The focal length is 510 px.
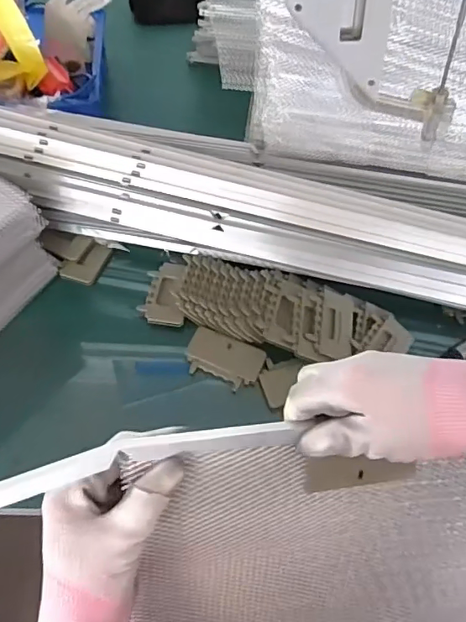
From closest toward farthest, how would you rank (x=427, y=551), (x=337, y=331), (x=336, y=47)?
(x=336, y=47)
(x=427, y=551)
(x=337, y=331)

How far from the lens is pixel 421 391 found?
298mm

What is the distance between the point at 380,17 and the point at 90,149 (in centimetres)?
35.5

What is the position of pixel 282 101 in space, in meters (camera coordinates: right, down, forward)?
(0.051, -0.216, 0.501)

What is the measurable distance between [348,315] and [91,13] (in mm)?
665

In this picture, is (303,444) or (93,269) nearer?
(303,444)

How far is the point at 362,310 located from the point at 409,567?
0.27 metres

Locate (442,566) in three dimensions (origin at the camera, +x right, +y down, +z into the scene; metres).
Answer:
(0.188, 0.226, 0.463)

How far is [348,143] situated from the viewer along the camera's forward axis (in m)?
0.56

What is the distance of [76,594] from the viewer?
316 millimetres

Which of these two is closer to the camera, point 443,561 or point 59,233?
point 443,561

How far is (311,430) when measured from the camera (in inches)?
13.21

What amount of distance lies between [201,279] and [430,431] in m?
0.35

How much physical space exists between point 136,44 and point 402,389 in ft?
3.19

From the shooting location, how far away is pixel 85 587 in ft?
1.04

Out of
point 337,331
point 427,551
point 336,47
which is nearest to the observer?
point 336,47

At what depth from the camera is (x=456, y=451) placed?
11.46 inches

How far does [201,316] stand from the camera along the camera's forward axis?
57.8cm

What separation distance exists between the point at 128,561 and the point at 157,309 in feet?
1.03

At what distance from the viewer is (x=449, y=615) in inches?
18.84

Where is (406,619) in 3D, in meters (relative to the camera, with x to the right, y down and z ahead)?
(0.159, 0.279, 0.479)

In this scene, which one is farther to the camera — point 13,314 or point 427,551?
point 13,314

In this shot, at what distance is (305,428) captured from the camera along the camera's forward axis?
1.122 ft
